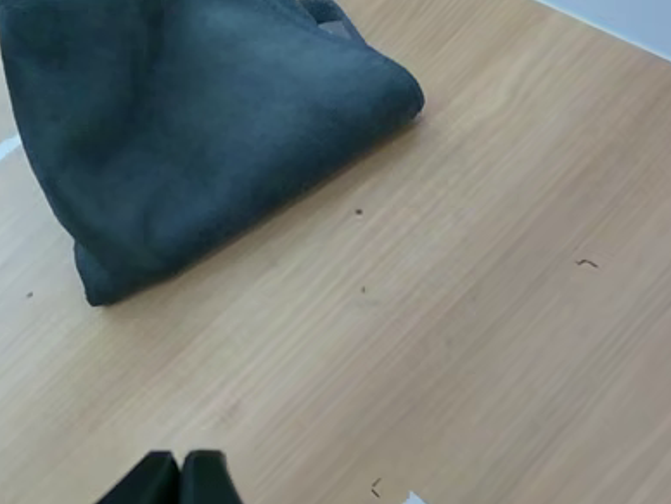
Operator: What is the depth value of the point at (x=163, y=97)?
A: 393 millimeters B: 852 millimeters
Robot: A: 393 millimeters
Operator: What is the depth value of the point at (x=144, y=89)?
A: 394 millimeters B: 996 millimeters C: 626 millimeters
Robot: A: 394 millimeters
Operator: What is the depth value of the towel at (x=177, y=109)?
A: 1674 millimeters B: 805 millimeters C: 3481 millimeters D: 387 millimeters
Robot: D: 387 millimeters
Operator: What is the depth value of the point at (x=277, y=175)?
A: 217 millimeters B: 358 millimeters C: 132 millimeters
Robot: B: 358 millimeters
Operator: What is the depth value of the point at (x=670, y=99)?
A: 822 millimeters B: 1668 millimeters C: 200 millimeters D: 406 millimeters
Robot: D: 406 millimeters
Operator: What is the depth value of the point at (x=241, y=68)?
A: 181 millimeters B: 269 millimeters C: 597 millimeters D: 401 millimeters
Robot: D: 401 millimeters
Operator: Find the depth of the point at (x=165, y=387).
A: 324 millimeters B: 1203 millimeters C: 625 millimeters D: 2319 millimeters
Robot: A: 324 millimeters
